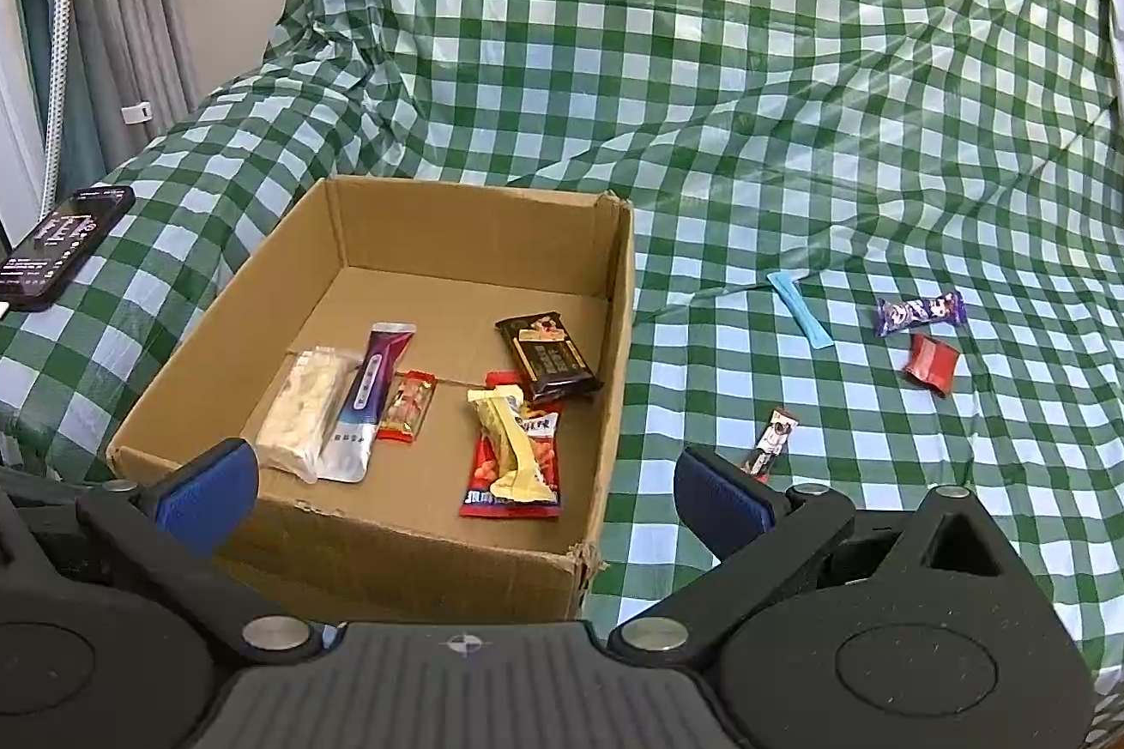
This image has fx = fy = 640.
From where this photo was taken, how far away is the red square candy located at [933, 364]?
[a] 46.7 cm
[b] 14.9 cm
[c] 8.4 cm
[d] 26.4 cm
a
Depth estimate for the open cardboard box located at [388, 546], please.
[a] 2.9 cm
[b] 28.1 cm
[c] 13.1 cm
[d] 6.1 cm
b
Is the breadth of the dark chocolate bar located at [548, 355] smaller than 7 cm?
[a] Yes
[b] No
a
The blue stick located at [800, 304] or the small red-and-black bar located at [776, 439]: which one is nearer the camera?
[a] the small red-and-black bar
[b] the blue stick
a
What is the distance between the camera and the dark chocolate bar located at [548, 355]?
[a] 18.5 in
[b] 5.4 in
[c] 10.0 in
a
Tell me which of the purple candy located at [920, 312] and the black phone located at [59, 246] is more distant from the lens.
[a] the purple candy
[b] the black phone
a
